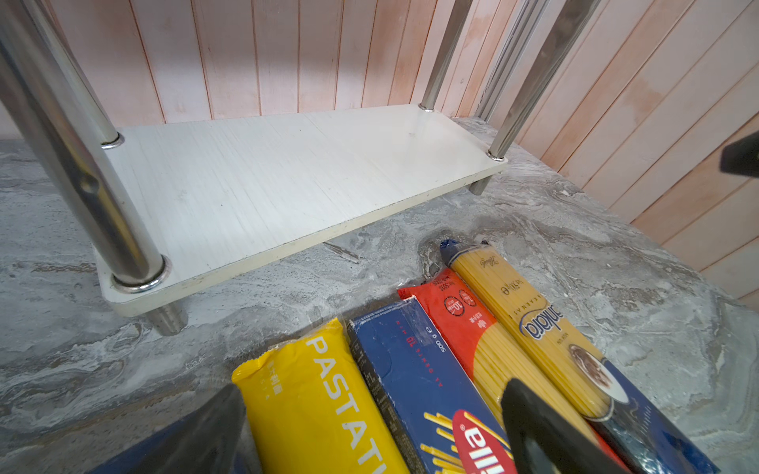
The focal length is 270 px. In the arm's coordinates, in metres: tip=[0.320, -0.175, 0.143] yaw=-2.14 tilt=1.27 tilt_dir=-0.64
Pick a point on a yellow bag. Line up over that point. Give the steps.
Yellow bag: pixel (317, 425)
Where the gripper would land: (338, 454)
Offset right in the picture ≈ -0.015 m
Offset up in the picture ≈ 0.014 m
Picture right, in the arm's axes = (cos(yaw), sin(yaw)) = (cos(-2.14), sin(-2.14)) = (-0.539, -0.842)
Picture up, in the arm's axes = (-sin(yaw), cos(yaw)) = (0.842, -0.539)
Move = offset right × picture right + offset up × picture up = -0.015 × (-0.539, -0.842) + 0.014 × (0.842, -0.539) = (0.020, 0.005) m
Target = tip + move = (0.320, -0.175) + (0.020, 0.005) = (0.340, -0.170) m
Length of the move = √(0.020² + 0.005²) = 0.021 m
Lined up to begin with (within 0.02 m)? 0.021 ≥ 0.02, so no
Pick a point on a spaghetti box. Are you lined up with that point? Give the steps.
Spaghetti box: pixel (446, 430)
Where the gripper would land: (338, 454)
Offset right in the picture ≈ 0.072 m
Offset up in the picture ≈ 0.013 m
Picture right, in the arm's axes = (cos(yaw), sin(yaw)) = (cos(-2.14), sin(-2.14)) = (-0.539, -0.842)
Picture up, in the arm's axes = (-sin(yaw), cos(yaw)) = (0.842, -0.539)
Move = offset right × picture right + offset up × picture up = 0.072 × (-0.539, -0.842) + 0.013 × (0.842, -0.539) = (-0.028, -0.068) m
Target = tip + move = (0.320, -0.175) + (-0.028, -0.068) = (0.292, -0.243) m
Length of the move = √((-0.028)² + (-0.068)²) = 0.074 m
Lined up (within 0.02 m)? 0.074 ≥ 0.02, so no
